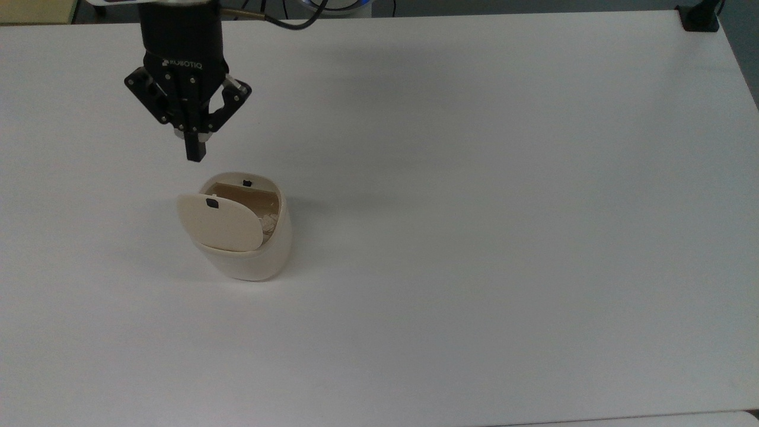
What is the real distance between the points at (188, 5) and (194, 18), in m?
0.01
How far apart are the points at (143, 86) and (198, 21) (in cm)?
10.9
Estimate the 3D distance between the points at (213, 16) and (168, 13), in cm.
4.1
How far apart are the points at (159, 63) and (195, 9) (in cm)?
7.1
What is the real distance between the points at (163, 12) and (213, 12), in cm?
4.3
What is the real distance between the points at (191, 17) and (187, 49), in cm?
3.0
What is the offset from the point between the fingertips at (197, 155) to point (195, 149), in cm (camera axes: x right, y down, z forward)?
0.4, -0.5, -1.8
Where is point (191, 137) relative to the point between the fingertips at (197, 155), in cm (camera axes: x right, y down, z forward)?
0.4, -1.7, -2.8
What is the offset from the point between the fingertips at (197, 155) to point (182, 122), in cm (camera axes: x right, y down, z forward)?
-0.2, -3.1, -3.9
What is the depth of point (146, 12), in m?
0.47
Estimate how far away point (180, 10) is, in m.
0.48
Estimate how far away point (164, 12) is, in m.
0.47
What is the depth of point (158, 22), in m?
0.47
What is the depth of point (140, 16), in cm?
48.3
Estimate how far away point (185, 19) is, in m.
0.47
